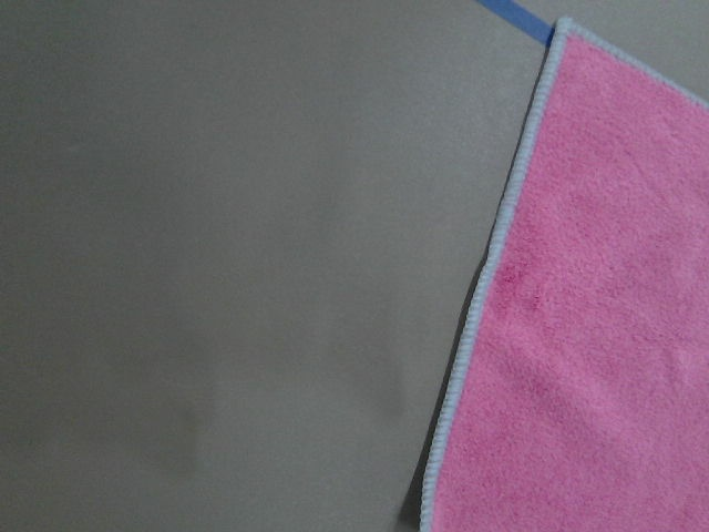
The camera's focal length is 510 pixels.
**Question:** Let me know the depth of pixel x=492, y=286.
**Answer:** ~8.7 in

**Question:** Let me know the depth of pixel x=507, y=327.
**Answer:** ~8.7 in

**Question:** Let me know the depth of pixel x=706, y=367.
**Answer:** ~9.7 in

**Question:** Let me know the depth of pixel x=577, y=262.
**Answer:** ~9.1 in

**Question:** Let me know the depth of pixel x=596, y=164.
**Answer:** ~9.4 in

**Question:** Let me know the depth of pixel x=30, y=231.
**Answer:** ~6.8 in

